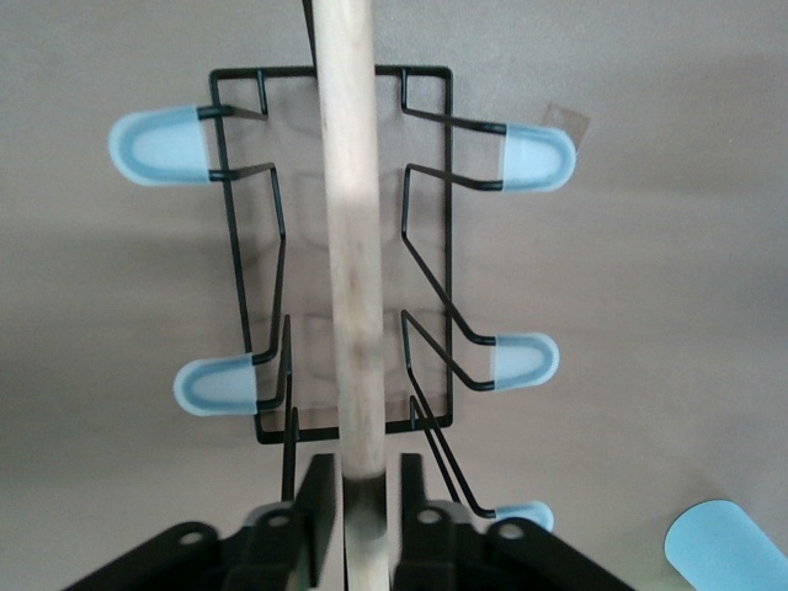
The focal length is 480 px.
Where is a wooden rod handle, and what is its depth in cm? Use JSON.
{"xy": [351, 246], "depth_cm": 11.9}
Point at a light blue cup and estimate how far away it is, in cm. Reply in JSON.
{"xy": [727, 549], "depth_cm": 36.8}
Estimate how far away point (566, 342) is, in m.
0.337
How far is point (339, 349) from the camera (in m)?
0.128
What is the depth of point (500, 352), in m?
0.158
